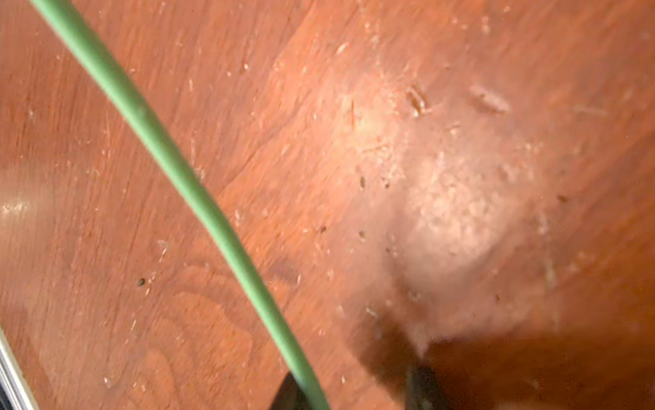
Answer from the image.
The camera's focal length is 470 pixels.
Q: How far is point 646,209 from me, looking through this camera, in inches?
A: It's 2.6 in away.
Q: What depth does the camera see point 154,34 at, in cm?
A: It's 13.0 cm away.
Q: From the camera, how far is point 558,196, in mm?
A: It's 73 mm away.
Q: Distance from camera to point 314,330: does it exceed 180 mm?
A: no
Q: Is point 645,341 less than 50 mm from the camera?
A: no
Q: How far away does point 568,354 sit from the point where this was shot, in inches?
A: The depth is 3.1 in.
